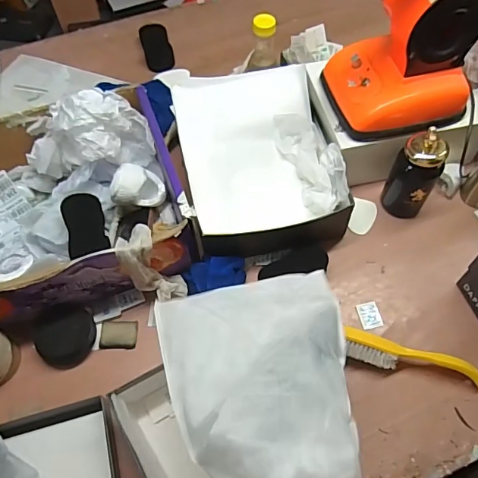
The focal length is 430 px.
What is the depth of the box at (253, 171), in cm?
76.4
